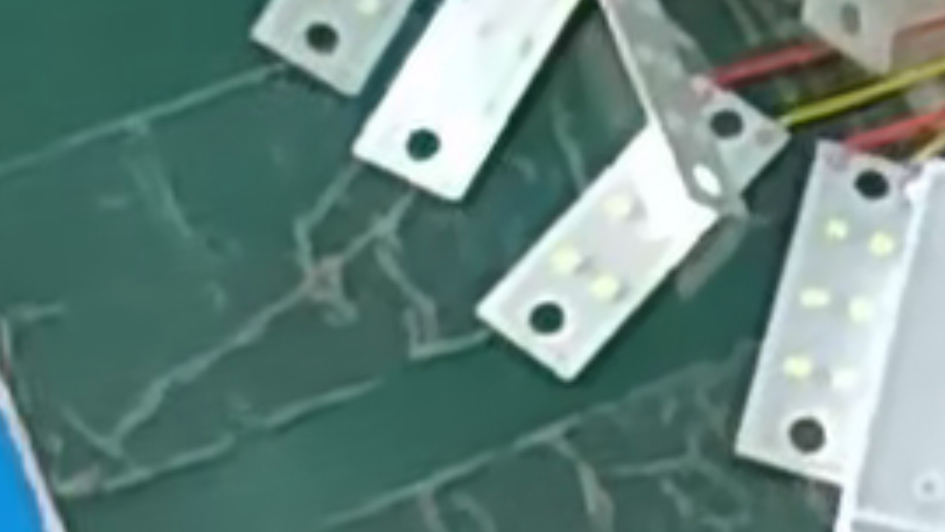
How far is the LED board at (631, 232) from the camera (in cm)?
34.1
